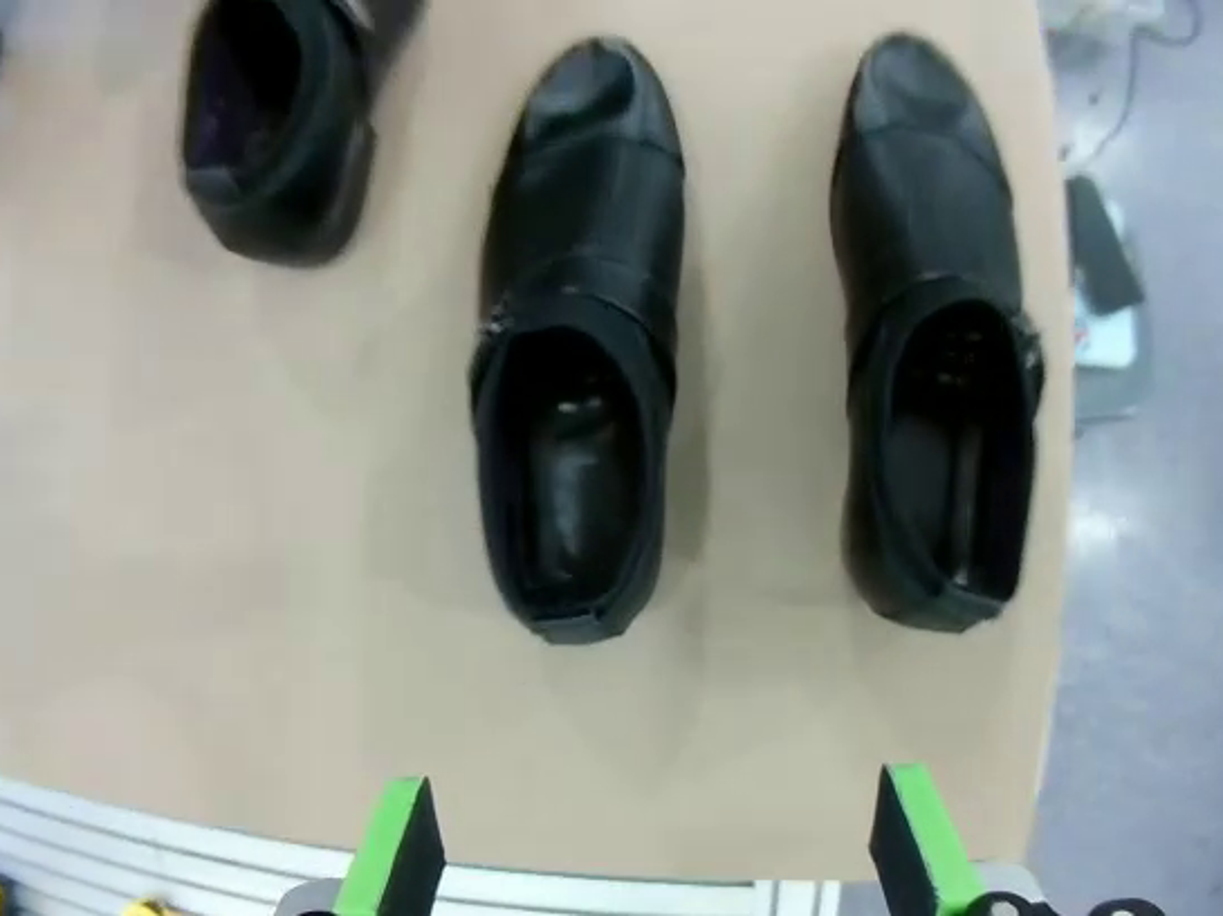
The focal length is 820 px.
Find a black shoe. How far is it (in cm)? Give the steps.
Position in the image: (571, 380)
Edges: (483, 336), (673, 347)
Size in the image = √((673 − 483)² + (347 − 336)²) = 190 px
Physical size ≈ 6.9 cm
Depth = focal length × physical size / size in the image = 820 × 6.9 / 190 = 29.8 cm
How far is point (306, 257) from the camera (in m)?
0.35
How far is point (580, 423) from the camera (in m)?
0.34
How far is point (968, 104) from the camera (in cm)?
31.1
